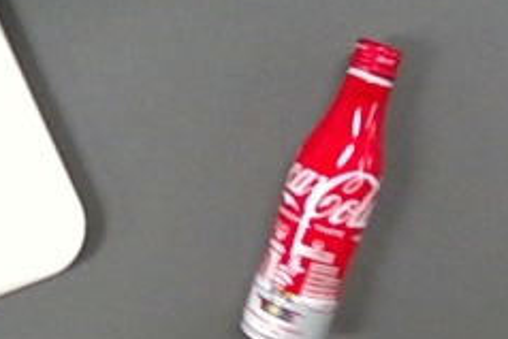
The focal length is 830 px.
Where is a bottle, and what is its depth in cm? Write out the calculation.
Location: (334, 178)
Edge pixels: (287, 182), (370, 210)
Apparent size = sqrt((370 - 287)**2 + (210 - 182)**2) = 88 px
Real size ~ 4.9 cm
Depth = focal length * real size / apparent size = 830 * 4.9 / 88 = 46.2 cm
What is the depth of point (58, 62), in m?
0.49
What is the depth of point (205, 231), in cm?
51.4
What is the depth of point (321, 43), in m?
0.49
